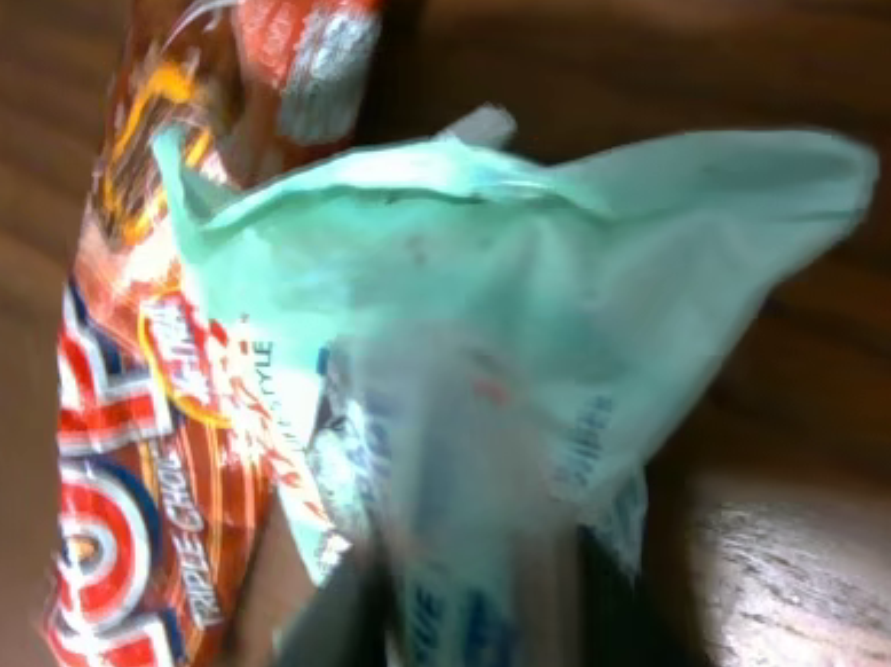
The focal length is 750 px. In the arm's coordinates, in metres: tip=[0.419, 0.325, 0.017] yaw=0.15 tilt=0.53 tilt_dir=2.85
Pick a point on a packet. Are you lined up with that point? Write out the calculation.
Packet: at (253, 26)
Going straight down, the gripper lands at: (535, 515)
Offset right in the picture: about -0.030 m
Offset up in the picture: about 0.071 m
Picture right, in the arm's axes = (cos(yaw), sin(yaw)) = (cos(0.15), sin(0.15)) = (0.989, 0.149)
Picture up, in the arm's axes = (-sin(yaw), cos(yaw)) = (-0.149, 0.989)
Move = offset right * picture right + offset up * picture up = -0.030 * (0.989, 0.149) + 0.071 * (-0.149, 0.989) = (-0.040, 0.066) m
New position = tip + move = (0.419, 0.325) + (-0.040, 0.066) = (0.379, 0.391) m
Distance to move = sqrt((-0.040)^2 + 0.066^2) = 0.077 m
Lined up (within 0.02 m)? 0.077 >= 0.02, so no
